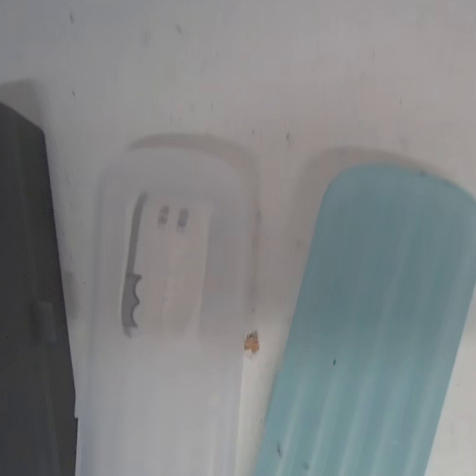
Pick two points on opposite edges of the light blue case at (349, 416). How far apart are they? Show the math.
Real span ~ 8.2 cm
Edge pixels: (271, 396), (433, 438)
Span in pixels = sqrt((433 - 271)**2 + (438 - 396)**2) = 167 px
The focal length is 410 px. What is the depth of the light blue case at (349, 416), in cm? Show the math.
Depth = focal length * real span / span in pixels = 410 * 8.2 / 167 = 20.1 cm
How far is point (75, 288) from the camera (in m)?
0.22
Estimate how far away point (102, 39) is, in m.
0.22
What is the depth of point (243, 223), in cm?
20.9
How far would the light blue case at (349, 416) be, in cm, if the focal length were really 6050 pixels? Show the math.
Depth = focal length * real span / span in pixels = 6050 * 8.2 / 167 = 297.1 cm
